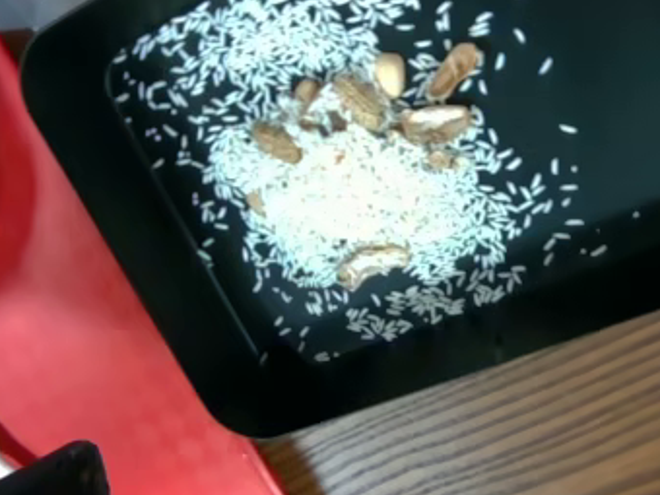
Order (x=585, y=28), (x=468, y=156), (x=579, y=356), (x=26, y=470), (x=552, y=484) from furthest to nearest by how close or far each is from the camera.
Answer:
(x=552, y=484), (x=579, y=356), (x=468, y=156), (x=585, y=28), (x=26, y=470)

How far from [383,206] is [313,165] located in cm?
3.4

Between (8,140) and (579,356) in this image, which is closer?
(579,356)

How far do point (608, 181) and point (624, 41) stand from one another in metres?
0.054

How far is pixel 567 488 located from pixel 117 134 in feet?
0.880

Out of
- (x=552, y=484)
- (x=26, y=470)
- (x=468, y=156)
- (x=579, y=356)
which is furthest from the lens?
(x=552, y=484)

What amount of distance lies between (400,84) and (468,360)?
0.382ft

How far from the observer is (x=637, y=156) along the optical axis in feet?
0.779

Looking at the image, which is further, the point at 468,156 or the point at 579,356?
the point at 579,356

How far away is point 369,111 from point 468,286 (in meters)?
0.088

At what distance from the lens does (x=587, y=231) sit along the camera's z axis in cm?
25.3

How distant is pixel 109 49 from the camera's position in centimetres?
27.6

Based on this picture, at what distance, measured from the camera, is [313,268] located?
29.0 centimetres

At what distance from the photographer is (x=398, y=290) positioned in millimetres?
283

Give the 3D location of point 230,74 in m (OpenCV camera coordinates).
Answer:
(-0.041, -0.073, 0.270)

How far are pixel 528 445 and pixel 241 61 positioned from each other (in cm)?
22.0

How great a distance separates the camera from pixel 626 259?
9.87 inches

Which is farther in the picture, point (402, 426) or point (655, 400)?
point (402, 426)

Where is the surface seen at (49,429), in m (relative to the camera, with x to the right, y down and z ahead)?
(-0.151, 0.099, 0.363)

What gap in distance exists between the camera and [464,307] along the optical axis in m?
0.278

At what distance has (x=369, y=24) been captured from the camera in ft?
0.813

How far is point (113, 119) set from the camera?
0.943ft

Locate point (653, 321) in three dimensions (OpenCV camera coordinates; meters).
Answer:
(0.142, 0.032, 0.260)
